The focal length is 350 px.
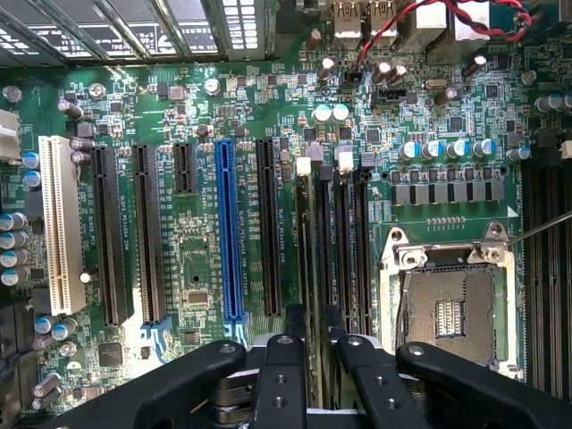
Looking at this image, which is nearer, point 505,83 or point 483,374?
point 483,374

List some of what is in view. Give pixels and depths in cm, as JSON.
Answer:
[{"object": "green motherboard", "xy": [201, 260], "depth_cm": 18.6}, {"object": "bare processor socket", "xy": [447, 313], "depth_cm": 19.1}, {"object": "ram", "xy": [313, 250], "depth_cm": 18.4}, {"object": "white latch", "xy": [304, 166], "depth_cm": 17.0}]

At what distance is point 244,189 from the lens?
0.609 ft

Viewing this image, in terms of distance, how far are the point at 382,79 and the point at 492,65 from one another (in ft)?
0.21

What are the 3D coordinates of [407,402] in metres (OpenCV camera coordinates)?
(0.026, 0.040, 0.076)

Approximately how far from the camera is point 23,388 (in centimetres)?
17.1

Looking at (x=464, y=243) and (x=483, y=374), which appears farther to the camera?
(x=464, y=243)

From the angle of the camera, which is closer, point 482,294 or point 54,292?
point 54,292

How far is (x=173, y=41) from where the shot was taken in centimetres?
16.4

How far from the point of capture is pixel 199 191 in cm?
18.5

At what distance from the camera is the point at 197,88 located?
183mm

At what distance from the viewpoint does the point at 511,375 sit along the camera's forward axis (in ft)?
0.64

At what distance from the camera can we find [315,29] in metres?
0.17

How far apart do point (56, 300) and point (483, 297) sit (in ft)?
0.72

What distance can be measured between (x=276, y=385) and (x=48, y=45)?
0.582ft

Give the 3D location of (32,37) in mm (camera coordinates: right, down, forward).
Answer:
(-111, -79, 153)

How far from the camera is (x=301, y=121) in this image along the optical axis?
185 mm

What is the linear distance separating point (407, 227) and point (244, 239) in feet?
0.29
